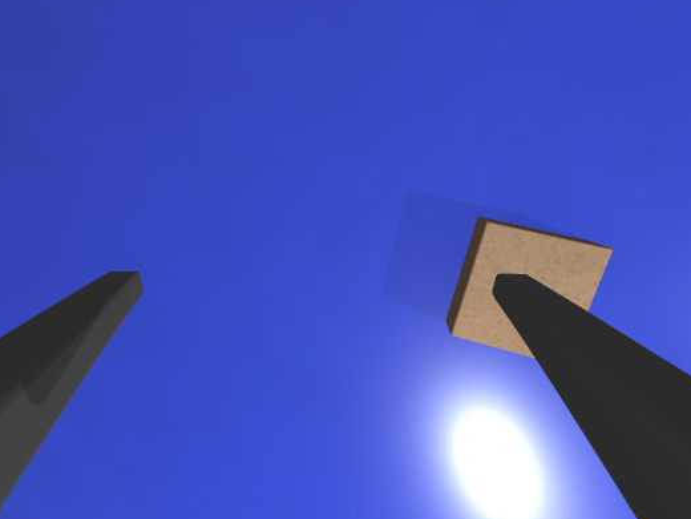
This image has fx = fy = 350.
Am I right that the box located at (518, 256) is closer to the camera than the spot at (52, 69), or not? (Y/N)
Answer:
Y
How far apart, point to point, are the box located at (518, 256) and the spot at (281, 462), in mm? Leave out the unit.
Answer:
288
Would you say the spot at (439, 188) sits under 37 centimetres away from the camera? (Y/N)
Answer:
Y
